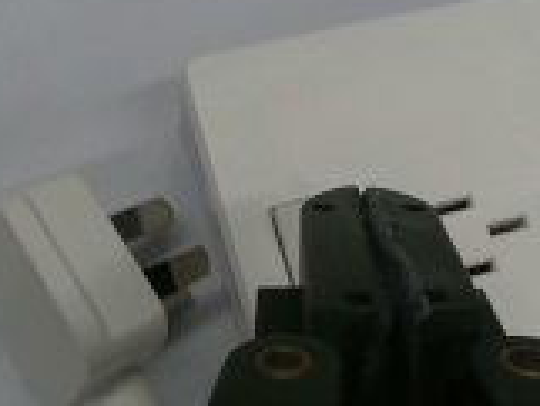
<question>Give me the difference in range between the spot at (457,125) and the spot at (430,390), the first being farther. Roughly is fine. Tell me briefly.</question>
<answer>Roughly 6 cm farther from the camera.</answer>
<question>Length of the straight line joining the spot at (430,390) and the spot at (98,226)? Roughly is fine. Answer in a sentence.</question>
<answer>It comes to 7 cm.</answer>
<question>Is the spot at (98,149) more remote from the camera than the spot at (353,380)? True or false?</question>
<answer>true</answer>
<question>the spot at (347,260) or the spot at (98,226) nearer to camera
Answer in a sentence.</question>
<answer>It's the spot at (347,260).</answer>
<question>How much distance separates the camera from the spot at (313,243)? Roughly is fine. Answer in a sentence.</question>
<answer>The spot at (313,243) sits about 9 cm away.</answer>
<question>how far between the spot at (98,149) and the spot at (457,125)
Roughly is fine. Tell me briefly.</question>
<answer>Close to 8 cm.</answer>
